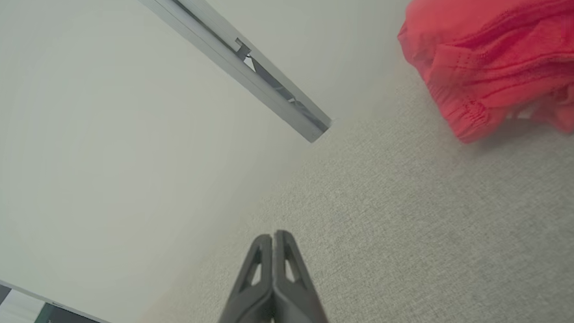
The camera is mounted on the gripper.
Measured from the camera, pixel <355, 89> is 28.4 inches away.
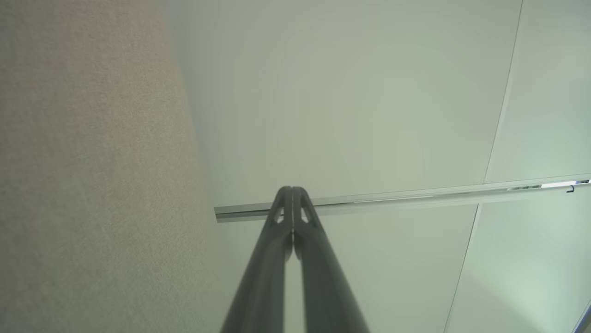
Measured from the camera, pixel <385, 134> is 29.3 inches away.
